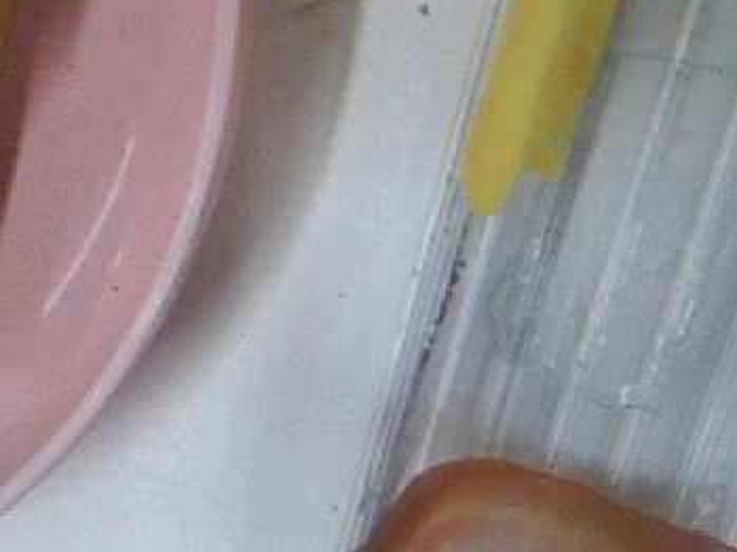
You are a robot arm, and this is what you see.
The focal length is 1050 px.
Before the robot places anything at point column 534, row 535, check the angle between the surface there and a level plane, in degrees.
About 6°
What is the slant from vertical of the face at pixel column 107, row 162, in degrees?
About 61°
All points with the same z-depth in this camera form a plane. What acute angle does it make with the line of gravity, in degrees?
About 79°
